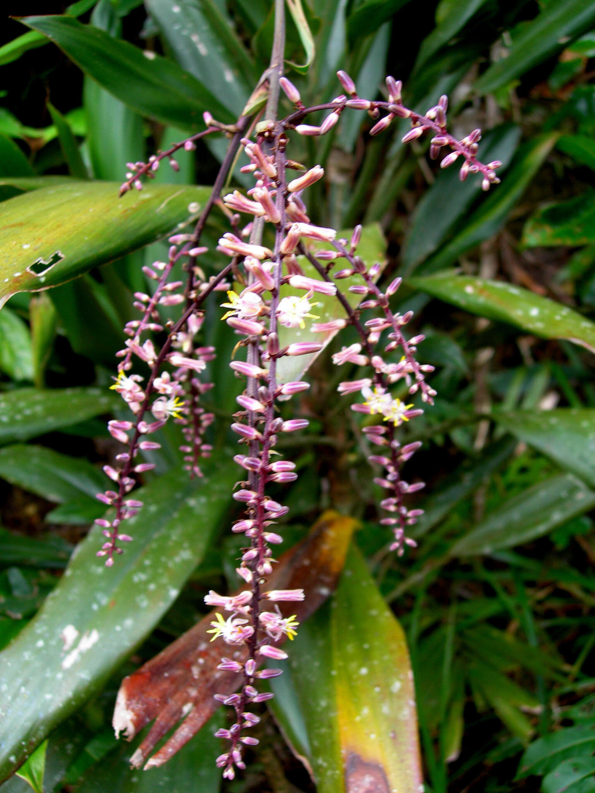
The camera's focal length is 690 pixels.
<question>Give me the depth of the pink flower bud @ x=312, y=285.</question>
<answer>23.6 centimeters</answer>
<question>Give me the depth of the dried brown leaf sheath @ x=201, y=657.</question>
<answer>34.0 centimeters</answer>
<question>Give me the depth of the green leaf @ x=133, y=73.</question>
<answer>39.0 centimeters</answer>
